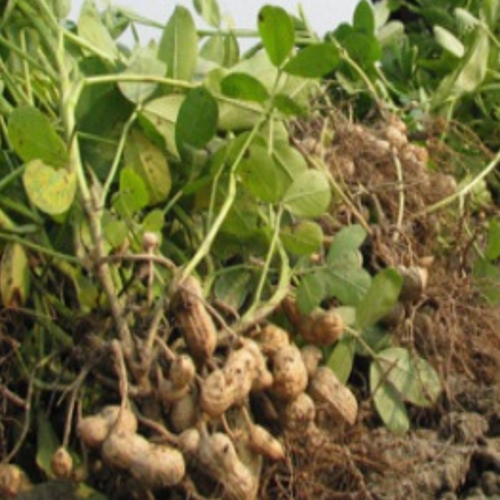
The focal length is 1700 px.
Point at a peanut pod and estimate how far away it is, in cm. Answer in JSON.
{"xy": [194, 320], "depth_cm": 72.5}
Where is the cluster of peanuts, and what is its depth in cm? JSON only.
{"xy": [223, 403], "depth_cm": 71.8}
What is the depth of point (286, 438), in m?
0.771
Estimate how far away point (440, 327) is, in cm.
89.0
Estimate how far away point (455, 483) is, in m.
0.835
